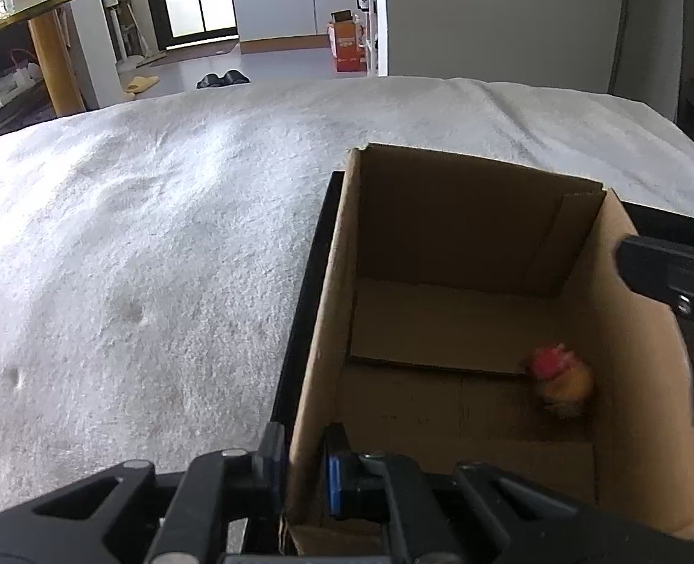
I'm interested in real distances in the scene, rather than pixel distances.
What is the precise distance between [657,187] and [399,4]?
1144 mm

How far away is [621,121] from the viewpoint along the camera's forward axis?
20.49 inches

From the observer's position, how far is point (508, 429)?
0.196 meters

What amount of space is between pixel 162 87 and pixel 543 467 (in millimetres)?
2372

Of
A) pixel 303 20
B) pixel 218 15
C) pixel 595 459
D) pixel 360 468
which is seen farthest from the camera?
pixel 218 15

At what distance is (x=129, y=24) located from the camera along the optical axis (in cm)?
232.7

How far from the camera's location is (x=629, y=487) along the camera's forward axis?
147 millimetres

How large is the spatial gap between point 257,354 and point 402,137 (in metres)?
0.323

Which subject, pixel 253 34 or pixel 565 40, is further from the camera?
pixel 253 34

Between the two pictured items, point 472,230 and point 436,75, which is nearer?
point 472,230

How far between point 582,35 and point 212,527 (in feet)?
5.635

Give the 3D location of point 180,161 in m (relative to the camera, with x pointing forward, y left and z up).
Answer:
(0.452, 0.177, 0.134)

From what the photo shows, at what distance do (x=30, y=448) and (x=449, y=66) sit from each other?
1.533 meters

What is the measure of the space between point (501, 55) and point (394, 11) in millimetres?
386

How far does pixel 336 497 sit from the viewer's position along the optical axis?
0.090m

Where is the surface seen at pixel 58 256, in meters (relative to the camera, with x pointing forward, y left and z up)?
(0.325, 0.243, 0.027)

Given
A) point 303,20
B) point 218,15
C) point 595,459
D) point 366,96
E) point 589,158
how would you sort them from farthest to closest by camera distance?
1. point 218,15
2. point 303,20
3. point 366,96
4. point 589,158
5. point 595,459

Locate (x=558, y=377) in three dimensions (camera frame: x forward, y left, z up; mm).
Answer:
(201, -105, -45)

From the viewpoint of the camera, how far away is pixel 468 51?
132.9cm

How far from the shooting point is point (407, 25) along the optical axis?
4.198 ft

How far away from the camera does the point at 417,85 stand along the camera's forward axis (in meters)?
0.589

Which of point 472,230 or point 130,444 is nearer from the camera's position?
point 130,444

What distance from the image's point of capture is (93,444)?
201 millimetres
